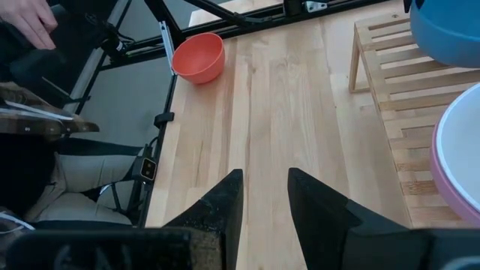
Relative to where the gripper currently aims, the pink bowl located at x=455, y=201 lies 17 cm right and 6 cm down.
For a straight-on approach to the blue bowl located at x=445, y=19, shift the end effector 26 cm right and 9 cm up.
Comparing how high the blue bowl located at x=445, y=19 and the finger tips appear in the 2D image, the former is higher.
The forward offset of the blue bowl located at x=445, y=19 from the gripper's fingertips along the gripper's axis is 26 cm.
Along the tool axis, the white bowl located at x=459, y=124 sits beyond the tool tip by 11 cm.
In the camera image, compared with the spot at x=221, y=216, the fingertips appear higher.
